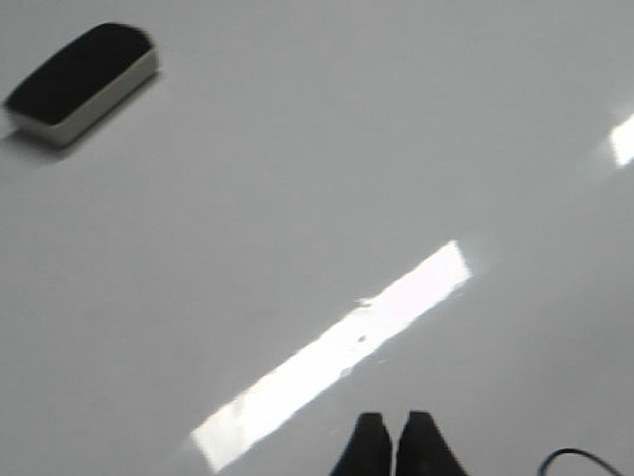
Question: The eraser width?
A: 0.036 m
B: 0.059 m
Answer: B

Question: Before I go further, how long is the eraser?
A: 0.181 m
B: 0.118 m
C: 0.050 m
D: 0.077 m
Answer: B

